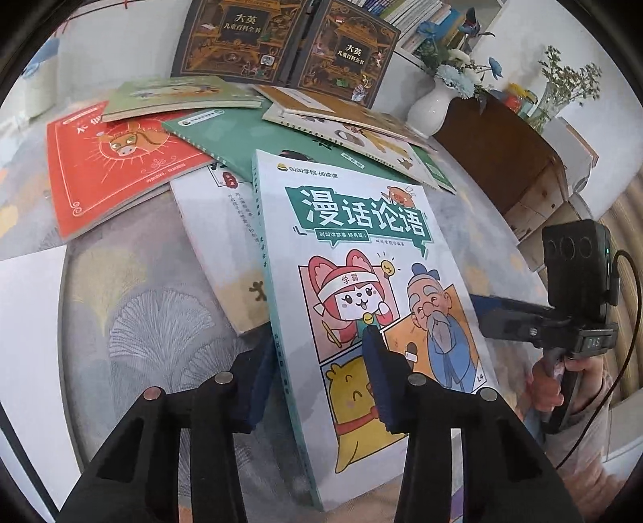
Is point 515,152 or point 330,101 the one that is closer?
point 330,101

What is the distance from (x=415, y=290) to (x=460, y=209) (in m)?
0.224

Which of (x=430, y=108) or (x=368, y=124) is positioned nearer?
(x=368, y=124)

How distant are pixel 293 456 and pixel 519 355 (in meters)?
0.247

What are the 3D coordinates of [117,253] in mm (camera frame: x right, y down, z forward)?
(-112, -8, 104)

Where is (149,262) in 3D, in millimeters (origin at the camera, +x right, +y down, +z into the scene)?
(-91, -4, 111)

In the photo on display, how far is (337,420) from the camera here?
0.102 m

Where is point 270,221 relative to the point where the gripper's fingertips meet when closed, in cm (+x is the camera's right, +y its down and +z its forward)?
(-2.9, -6.3, 1.4)

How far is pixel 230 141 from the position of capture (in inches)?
6.54

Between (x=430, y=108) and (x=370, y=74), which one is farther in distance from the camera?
(x=430, y=108)

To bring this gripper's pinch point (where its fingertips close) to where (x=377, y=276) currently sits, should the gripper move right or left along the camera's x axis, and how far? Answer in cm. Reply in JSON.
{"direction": "right", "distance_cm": 3.8}

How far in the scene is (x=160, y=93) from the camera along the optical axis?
0.584 feet

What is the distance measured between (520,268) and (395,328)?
0.352m

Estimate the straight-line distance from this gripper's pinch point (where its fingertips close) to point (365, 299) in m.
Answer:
0.035

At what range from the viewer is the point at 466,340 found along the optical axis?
16.4 cm

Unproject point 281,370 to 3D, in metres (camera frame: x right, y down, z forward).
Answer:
(-0.017, 0.047, 0.107)

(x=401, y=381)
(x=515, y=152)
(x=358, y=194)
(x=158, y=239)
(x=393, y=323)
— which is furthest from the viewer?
(x=515, y=152)

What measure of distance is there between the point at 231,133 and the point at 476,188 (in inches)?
21.16

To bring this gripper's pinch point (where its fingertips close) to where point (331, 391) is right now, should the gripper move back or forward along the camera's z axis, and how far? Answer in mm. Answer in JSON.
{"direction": "back", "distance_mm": 21}

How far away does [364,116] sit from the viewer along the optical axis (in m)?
0.333

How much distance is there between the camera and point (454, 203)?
1.019ft

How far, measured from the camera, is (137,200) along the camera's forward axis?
12.0 centimetres

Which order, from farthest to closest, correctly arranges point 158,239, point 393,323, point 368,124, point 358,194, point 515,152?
point 515,152 > point 368,124 > point 358,194 > point 393,323 > point 158,239

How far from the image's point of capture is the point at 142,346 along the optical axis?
8.8cm

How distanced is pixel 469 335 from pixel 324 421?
0.137m

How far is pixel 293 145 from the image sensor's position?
200 millimetres

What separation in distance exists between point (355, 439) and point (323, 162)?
0.205 metres
